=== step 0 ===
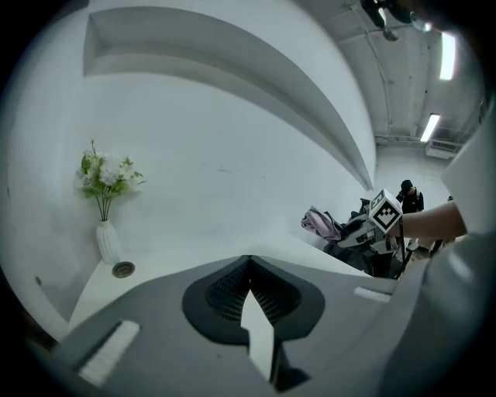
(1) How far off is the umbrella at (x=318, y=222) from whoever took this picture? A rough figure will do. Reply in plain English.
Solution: The distance from the camera to the umbrella at (x=318, y=222) comes out to 0.30 meters.
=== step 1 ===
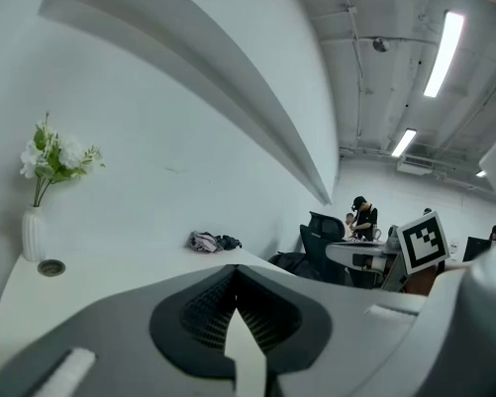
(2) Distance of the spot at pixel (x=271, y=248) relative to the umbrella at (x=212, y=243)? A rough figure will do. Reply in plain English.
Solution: The real-world distance between the umbrella at (x=212, y=243) and the spot at pixel (x=271, y=248) is approximately 0.84 meters.
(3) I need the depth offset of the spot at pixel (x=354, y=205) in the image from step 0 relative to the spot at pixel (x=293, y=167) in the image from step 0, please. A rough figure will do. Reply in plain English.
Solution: From the viewpoint, the spot at pixel (x=354, y=205) in the image from step 0 is farther than the spot at pixel (x=293, y=167) in the image from step 0 by approximately 0.98 meters.
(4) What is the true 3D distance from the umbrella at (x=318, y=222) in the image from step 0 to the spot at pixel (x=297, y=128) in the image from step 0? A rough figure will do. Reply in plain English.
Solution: distance from the umbrella at (x=318, y=222) in the image from step 0 to the spot at pixel (x=297, y=128) in the image from step 0 is roughly 0.49 meters
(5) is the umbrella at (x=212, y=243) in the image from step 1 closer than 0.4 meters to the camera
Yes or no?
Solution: no
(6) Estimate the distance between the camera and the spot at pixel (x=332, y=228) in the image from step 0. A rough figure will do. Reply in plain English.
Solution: The distance from the camera to the spot at pixel (x=332, y=228) in the image from step 0 is 0.28 meters.
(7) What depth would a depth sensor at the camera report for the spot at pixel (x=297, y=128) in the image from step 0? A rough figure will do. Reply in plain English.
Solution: From where the picture was taken, the spot at pixel (x=297, y=128) in the image from step 0 is about 0.53 meters away.
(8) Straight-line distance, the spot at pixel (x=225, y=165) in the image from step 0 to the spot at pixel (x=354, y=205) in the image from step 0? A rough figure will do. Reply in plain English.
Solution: Straight-line distance, the spot at pixel (x=225, y=165) in the image from step 0 to the spot at pixel (x=354, y=205) in the image from step 0: 2.22 meters.
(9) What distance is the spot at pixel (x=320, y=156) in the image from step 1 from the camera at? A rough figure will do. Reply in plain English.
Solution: In camera coordinates, the spot at pixel (x=320, y=156) in the image from step 1 has a depth of 1.48 meters.
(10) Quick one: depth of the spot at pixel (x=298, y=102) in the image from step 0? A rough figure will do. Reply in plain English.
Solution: The spot at pixel (x=298, y=102) in the image from step 0 sits 0.48 meters from the camera.
